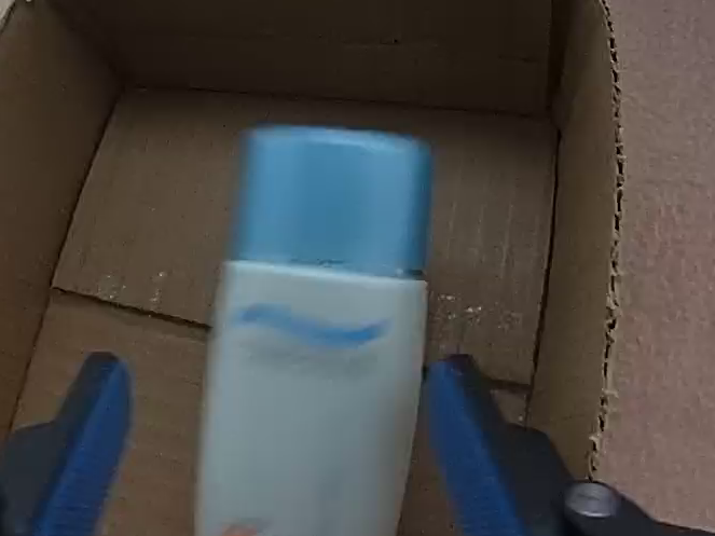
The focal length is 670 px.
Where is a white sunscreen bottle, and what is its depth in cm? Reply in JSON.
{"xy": [318, 312], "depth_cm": 15.2}
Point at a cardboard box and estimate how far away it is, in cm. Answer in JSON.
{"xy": [72, 219], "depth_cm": 22.0}
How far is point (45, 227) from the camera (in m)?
0.21
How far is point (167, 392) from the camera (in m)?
0.19
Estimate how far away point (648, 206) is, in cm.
17.5
